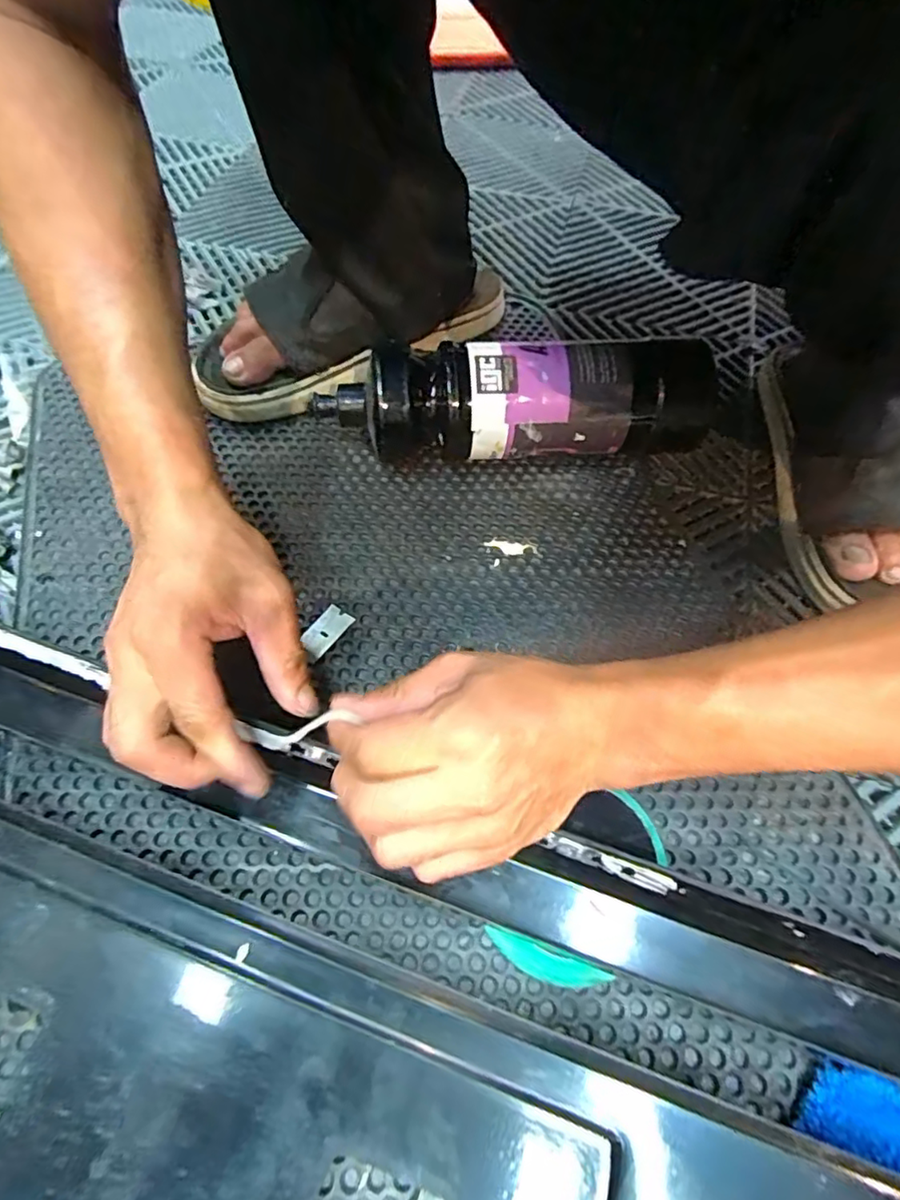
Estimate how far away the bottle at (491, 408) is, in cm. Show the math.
Edges: (311, 403), (717, 398)
Real span ≈ 29.1 cm
Apparent span = sqrt((717 - 311)^2 + (403 - 398)^2) = 406 px
Focal length ≈ 600 px
Depth = focal length * real span / apparent span = 600 * 29.1 / 406 = 43.0 cm
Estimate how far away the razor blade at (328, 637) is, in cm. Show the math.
Edges: (352, 616), (308, 661)
Real span ≈ 4.0 cm
Apparent span = sqrt((352 - 308)^2 + (661 - 616)^2) = 63 px
Depth = focal length * real span / apparent span = 600 * 4.0 / 63 = 38.1 cm
